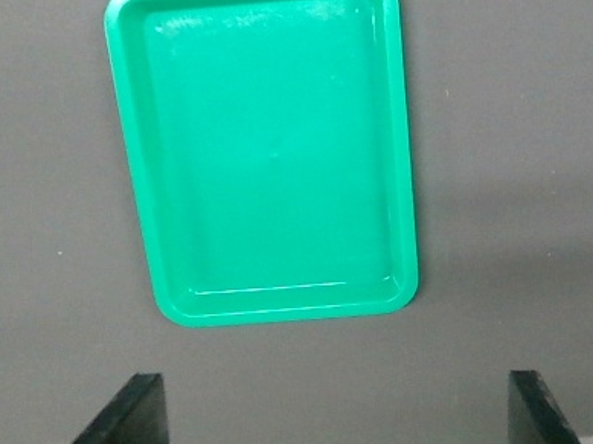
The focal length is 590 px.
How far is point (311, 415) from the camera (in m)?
0.652
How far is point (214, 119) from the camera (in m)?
0.572
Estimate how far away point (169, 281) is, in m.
0.586
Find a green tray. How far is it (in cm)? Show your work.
Location: (266, 144)
Edge pixels: (128, 160), (409, 135)
Size in pixels = √((409 − 128)² + (160 − 135)²) = 282 px
Actual size ≈ 26.4 cm
Distance from the camera = focal length × actual size / size in pixels = 590 × 26.4 / 282 = 55.2 cm
